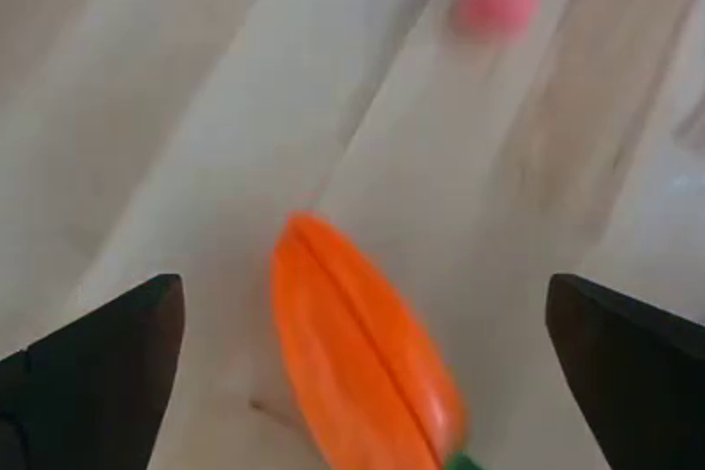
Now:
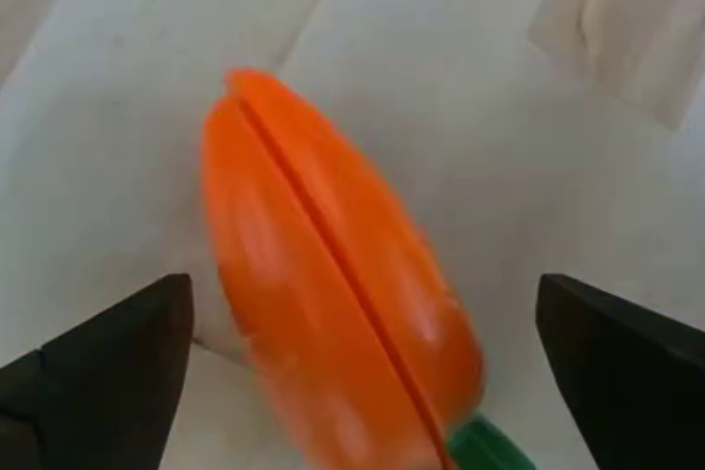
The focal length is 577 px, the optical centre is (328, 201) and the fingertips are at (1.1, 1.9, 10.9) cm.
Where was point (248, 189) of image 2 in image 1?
[307, 294]
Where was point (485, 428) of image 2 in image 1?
[471, 464]
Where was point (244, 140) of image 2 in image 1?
[301, 260]
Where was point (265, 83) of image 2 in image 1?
[315, 220]
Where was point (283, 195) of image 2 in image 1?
[329, 296]
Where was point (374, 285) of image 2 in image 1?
[395, 360]
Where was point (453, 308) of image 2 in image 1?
[449, 379]
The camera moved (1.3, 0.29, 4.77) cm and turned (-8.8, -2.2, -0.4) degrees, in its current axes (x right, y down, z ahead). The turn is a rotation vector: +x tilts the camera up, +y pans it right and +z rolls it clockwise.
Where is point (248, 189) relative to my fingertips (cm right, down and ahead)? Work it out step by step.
Same point in image 1: (307, 294)
Lens distortion: small
With the camera's turn undone = (307, 294) rotated by (8.8, 2.2, 0.4) degrees = (329, 204)
Disparity in x = 329 - 248 = 81 px
Pixels from centre = 329 - 328 = 1 px
Depth = (focal length * move right - pixels from centre * move ahead) / disparity = (577 * 1.3 - 1 * 4.77) / 81 = (750.1 - 4.77) / 81 = 745.33 / 81 = 9.2 cm
Right of the camera = (x - centre x) * depth / focal length = (248 - 328) * 9.2 / 577 = -1.3 cm
Down from the camera = (y - centre y) * depth / focal length = (189 - 201) * 9.2 / 577 = -0.2 cm
From the fingertips = (right, down, depth) - fingertips = (-1.3, -0.2, 9.2) - (1.1, 1.9, 10.9) = (-2.4, -2.1, -1.7) cm
Between the fingers? no
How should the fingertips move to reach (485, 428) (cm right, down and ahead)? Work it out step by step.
Same point in image 1: (471, 464)
Lens distortion: small
With the camera's turn undone = (471, 464) rotated by (8.8, 2.2, 0.4) degrees = (485, 366)
Disparity in y = 366 - 428 = -62 px
Pixels from centre = 366 - 201 = 165 px
Depth = (focal length * move down - pixels from centre * move ahead) / disparity = (577 * 0.29 - 165 * 4.77) / (-62) = (167.33 - 787.05) / (-62) = -619.72 / (-62) = 10.0 cm
Right of the camera = (x - centre x) * depth / focal length = (485 - 328) * 10.0 / 577 = 2.7 cm
Down from the camera = (y - centre y) * depth / focal length = (428 - 201) * 10.0 / 577 = 3.9 cm
From the fingertips = (right, down, depth) - fingertips = (2.7, 3.9, 10.0) - (1.1, 1.9, 10.9) = (1.6, 2.0, -0.9) cm
Between the fingers? maybe
